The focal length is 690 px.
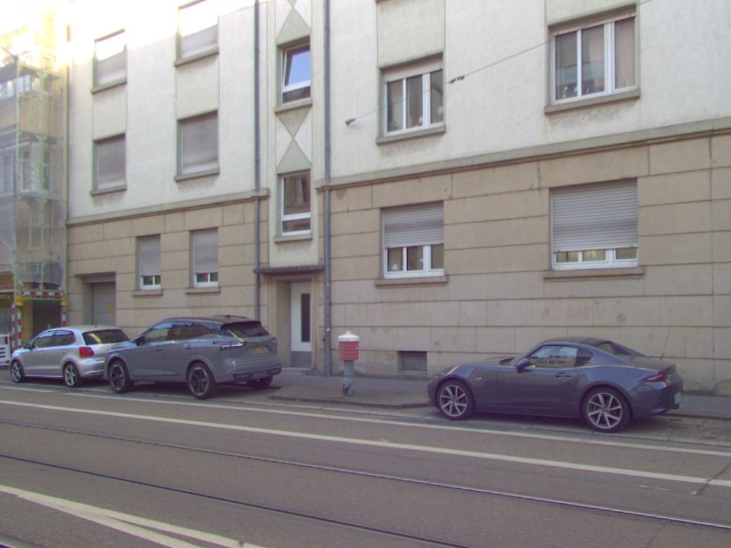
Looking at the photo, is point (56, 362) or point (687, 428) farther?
point (56, 362)

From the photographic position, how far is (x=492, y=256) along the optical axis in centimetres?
1433

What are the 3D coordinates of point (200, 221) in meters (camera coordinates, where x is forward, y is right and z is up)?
(19.67, -4.67, 1.44)

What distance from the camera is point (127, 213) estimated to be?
21453mm

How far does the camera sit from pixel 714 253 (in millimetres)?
11858

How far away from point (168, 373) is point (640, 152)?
10193 millimetres

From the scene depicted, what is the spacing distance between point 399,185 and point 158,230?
8538mm

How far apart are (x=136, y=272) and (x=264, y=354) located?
28.9 ft

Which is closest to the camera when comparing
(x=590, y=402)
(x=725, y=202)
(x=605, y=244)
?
(x=590, y=402)

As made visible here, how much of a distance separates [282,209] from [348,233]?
247 cm

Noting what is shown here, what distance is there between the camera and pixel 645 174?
12.6m

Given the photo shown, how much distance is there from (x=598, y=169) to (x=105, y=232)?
51.2 feet

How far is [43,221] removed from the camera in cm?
2305

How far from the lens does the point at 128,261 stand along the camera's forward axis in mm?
21486

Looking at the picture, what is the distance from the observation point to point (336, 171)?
16.9m

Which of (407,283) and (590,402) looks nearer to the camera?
(590,402)

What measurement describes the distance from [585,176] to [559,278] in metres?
1.97

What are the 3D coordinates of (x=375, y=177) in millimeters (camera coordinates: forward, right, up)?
(16016, 255, 2157)

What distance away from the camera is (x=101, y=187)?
22.8 metres

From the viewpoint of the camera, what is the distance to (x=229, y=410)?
12.3 metres

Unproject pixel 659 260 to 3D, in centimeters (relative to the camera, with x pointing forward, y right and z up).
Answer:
(1239, 535, 24)

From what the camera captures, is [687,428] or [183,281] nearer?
[687,428]

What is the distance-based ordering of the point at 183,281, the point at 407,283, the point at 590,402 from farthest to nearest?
1. the point at 183,281
2. the point at 407,283
3. the point at 590,402
